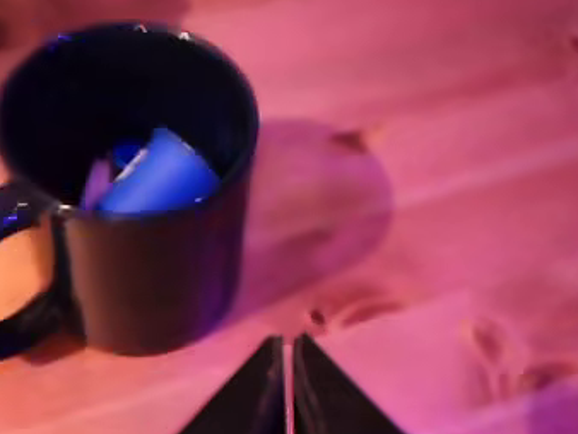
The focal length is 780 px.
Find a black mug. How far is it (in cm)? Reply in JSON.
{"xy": [141, 281], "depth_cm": 24.5}
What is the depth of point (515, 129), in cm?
37.7
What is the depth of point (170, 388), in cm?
29.0
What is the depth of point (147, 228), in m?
0.221
